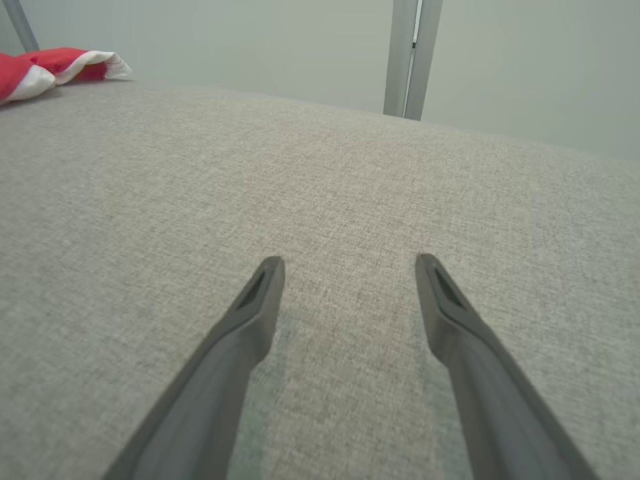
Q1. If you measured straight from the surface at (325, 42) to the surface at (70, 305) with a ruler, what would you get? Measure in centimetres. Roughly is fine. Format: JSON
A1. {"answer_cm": 61}

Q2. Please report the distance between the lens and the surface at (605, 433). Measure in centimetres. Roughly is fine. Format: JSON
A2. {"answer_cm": 9}

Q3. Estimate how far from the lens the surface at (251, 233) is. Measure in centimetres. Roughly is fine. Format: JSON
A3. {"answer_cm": 15}

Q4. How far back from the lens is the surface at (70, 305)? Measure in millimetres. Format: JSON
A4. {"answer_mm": 126}

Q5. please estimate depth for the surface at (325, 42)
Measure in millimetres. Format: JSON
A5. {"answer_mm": 587}

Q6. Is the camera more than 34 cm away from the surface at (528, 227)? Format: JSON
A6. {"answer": false}

